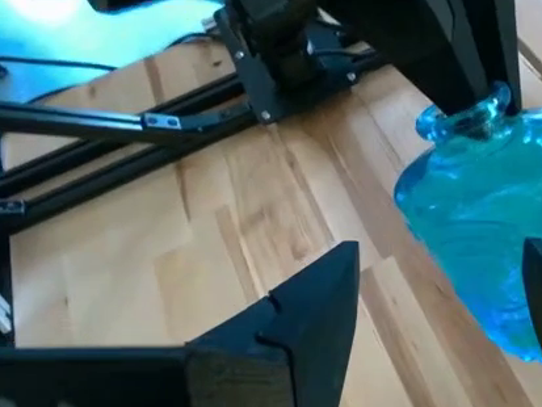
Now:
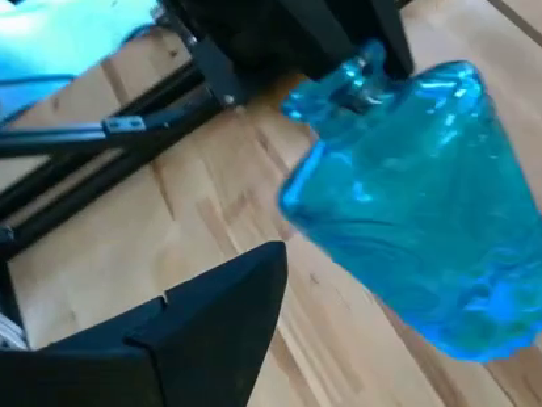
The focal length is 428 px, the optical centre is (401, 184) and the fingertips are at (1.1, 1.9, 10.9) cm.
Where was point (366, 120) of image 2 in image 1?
[484, 147]
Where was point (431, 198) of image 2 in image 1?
[531, 219]
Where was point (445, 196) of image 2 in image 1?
out of view
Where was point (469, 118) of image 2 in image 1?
out of view
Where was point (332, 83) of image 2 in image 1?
[464, 113]
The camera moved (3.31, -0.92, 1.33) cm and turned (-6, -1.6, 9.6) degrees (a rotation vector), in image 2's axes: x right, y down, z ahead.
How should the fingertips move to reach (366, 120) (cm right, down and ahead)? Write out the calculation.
In image 1: (484, 147)
Lens distortion: small
Without the rotation = (484, 147) rotated by (6, 1.6, -9.6) degrees = (487, 86)
Disparity in x = 487 - 366 = 121 px
Pixels from centre = 487 - 401 = 86 px
Depth = (focal length × move right - pixels from centre × move ahead) / disparity = (428 × 3.31 - 86 × 1.33) / 121 = (1416.68 - 114.38) / 121 = 1302.3 / 121 = 10.8 cm
Right of the camera = (x - centre x) × depth / focal length = (366 - 401) × 10.8 / 428 = -0.9 cm
Down from the camera = (y - centre y) × depth / focal length = (120 - 184) × 10.8 / 428 = -1.6 cm
From the fingertips = (right, down, depth) - fingertips = (-0.9, -1.6, 10.8) - (1.1, 1.9, 10.9) = (-2.0, -3.5, -0.1) cm
Would closing now pinch that exact spot? no
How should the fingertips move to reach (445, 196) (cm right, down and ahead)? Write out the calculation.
In image 1: out of view, so can't triangulate
Depth by eye ≈ 10.0 cm
Right of the camera = (x - centre x) × depth / focal length = (445 - 401) × 10.0 / 428 = 1.0 cm
Down from the camera = (y - centre y) × depth / focal length = (196 - 184) × 10.0 / 428 = 0.3 cm
From the fingertips = (right, down, depth) - fingertips = (1.0, 0.3, 10.0) - (1.1, 1.9, 10.9) = (-0.1, -1.6, -0.9) cm
Would closing now pinch that exact spot? maybe
